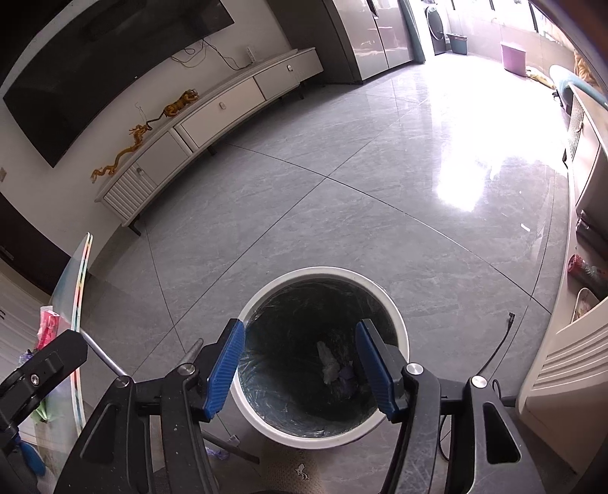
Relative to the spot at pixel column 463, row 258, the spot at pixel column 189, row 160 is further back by 0.732 meters.
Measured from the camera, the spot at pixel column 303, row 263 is 0.689 meters away.
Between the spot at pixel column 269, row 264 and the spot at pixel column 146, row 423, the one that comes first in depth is the spot at pixel column 146, row 423.
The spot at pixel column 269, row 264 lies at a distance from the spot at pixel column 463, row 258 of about 0.575 meters.
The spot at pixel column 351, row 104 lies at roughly 1.154 meters from the camera.
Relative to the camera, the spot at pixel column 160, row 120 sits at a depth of 1.119 meters.
